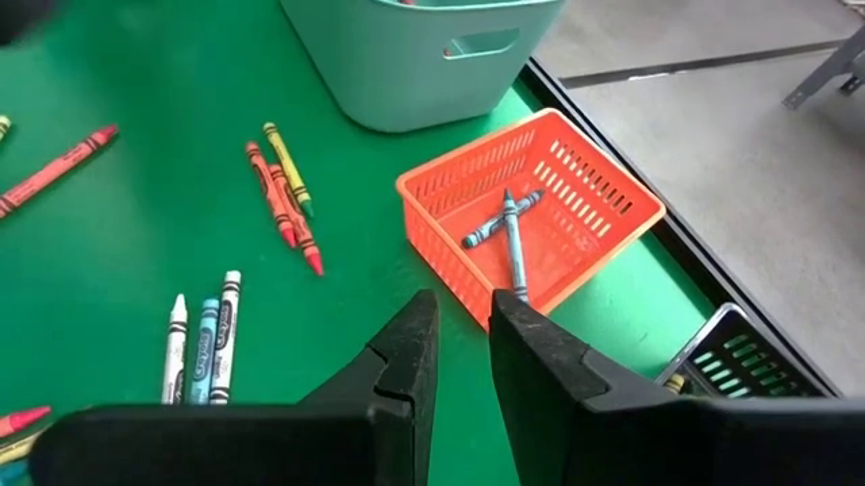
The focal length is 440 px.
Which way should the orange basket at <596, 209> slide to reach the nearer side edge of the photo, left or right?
Right.
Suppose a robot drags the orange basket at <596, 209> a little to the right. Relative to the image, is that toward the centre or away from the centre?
Away from the centre.
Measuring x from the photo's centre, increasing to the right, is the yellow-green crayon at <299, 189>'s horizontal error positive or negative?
Negative.
